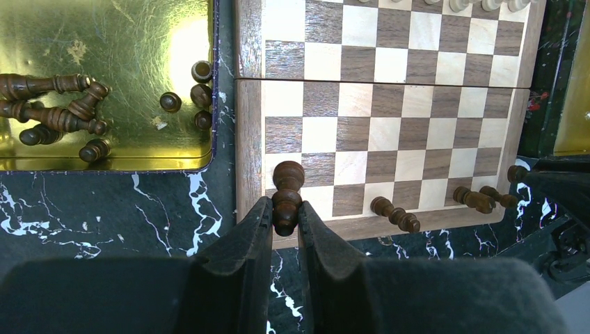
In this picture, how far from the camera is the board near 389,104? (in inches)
10.2 in
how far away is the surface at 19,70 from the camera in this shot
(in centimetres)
20.4 cm
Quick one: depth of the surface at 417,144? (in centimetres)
27.7 cm
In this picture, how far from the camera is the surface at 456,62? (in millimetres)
268 mm
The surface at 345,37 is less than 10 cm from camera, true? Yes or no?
no
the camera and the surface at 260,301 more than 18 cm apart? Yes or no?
no
